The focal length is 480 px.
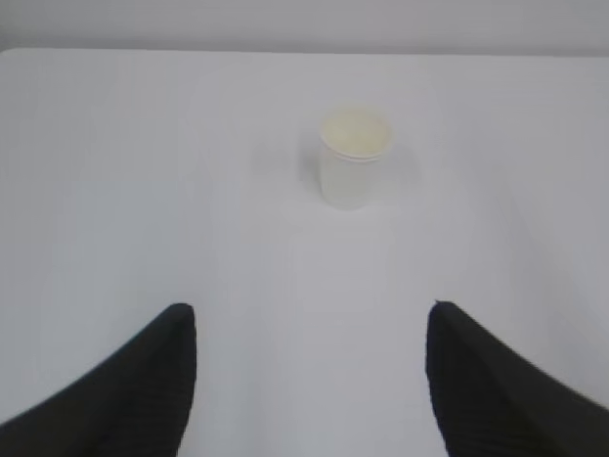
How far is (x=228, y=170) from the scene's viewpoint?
1.740ft

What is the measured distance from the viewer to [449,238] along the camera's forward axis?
492 millimetres

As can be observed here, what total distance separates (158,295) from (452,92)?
45.7cm

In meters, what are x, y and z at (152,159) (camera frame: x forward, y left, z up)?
(0.534, 0.170, 0.077)

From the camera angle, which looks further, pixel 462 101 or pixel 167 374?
pixel 462 101

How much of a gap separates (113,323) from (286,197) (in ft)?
0.682

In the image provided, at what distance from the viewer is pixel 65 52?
2.120ft

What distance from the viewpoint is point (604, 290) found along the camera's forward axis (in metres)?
0.465

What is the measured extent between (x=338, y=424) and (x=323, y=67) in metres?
0.469

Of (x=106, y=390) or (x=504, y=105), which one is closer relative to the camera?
(x=106, y=390)

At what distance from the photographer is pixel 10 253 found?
44.9cm

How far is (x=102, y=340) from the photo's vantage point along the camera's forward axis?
404 millimetres

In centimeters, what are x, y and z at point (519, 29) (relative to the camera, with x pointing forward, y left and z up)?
(69.4, -31.1, 28.8)

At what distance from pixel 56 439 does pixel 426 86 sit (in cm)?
65.0

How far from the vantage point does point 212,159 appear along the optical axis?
21.24 inches

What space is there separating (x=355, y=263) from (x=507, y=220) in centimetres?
17.6

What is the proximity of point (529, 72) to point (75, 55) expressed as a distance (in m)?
0.625

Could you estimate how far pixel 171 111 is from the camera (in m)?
0.585

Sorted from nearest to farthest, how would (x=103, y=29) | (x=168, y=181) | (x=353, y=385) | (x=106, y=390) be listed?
1. (x=106, y=390)
2. (x=353, y=385)
3. (x=168, y=181)
4. (x=103, y=29)

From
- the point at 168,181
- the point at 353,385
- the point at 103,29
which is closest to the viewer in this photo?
the point at 353,385

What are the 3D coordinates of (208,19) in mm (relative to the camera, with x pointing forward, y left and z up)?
(657, 132, 288)

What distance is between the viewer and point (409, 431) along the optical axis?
375mm
